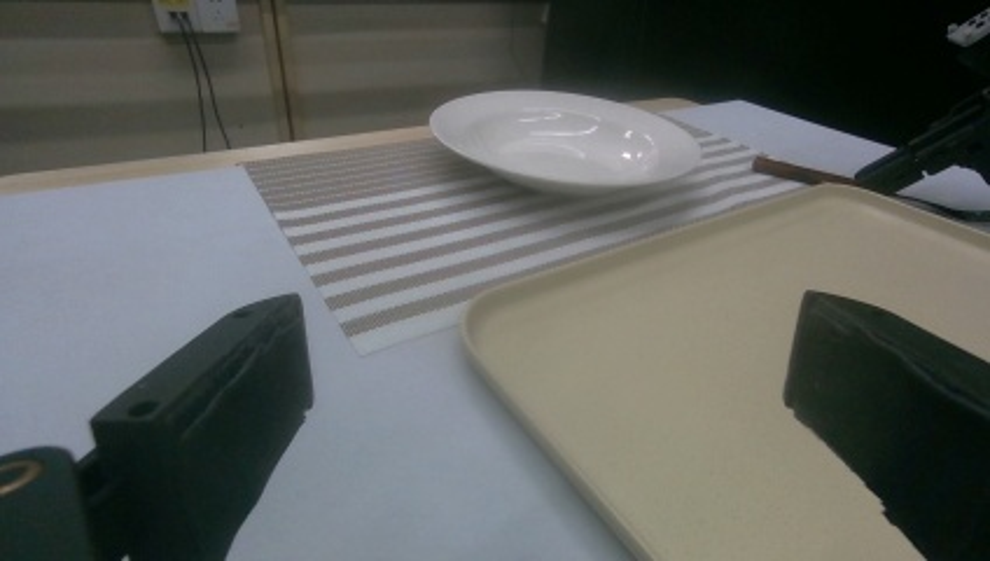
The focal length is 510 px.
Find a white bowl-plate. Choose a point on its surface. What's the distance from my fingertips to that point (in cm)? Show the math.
Where the fingertips would meet: pixel (538, 314), depth ≈ 11.4 cm
White bowl-plate: pixel (580, 146), depth ≈ 45.4 cm
Ahead = object depth - fingertip depth = 45.4 - 11.4 = 34.0 cm
Right of the fingertips ≈ 6.6 cm
Down from the fingertips ≈ -12.8 cm
Distance = sqrt(ahead^2 + right^2 + down^2) = sqrt(34.0^2 + 6.6^2 + (-12.8)^2) = 36.9 cm
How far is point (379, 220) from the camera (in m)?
0.326
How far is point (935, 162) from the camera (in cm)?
38.2
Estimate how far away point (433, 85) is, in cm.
162.0
